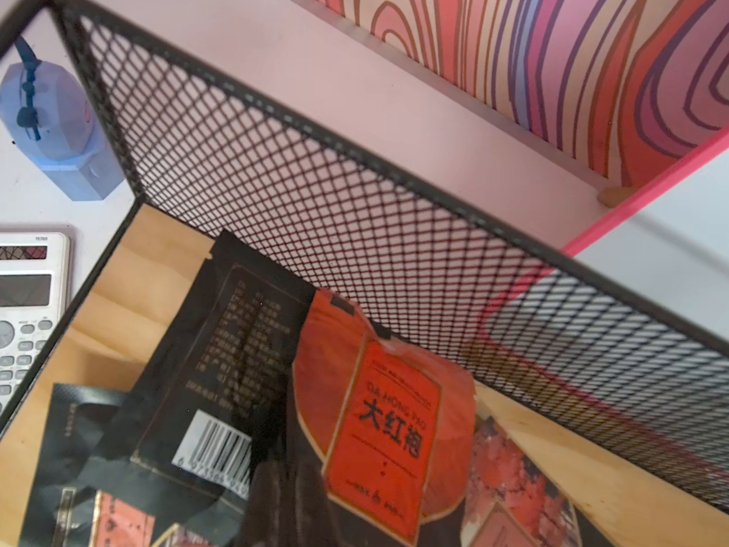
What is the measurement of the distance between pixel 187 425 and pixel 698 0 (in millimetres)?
420

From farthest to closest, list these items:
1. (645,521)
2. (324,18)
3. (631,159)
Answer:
1. (631,159)
2. (324,18)
3. (645,521)

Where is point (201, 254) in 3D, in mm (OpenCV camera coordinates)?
(-68, -7, 147)

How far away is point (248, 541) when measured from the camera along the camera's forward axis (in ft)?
0.196

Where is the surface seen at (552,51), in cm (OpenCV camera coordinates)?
(16.5, -18.7, 37.3)

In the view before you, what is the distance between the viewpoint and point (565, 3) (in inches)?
13.28

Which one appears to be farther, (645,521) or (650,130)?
(650,130)

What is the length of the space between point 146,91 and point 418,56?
1.273ft

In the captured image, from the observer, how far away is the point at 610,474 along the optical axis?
0.176 metres

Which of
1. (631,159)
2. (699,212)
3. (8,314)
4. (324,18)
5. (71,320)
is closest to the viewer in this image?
(71,320)

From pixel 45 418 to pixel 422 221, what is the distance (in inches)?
5.67

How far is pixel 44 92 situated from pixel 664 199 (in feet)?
1.212

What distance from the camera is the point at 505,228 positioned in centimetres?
8.7

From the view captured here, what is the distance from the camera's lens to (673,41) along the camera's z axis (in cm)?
33.8

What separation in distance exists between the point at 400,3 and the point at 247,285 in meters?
0.352

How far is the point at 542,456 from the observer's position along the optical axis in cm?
16.7

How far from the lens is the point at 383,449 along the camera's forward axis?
130 millimetres

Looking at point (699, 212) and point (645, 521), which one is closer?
point (645, 521)

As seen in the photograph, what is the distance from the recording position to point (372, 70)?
15.12 inches

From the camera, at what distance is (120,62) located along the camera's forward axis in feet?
0.269

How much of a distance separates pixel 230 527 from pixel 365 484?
0.156ft

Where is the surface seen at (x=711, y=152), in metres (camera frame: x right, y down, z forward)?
(0.143, -0.048, 0.186)

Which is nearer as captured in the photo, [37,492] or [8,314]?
[37,492]
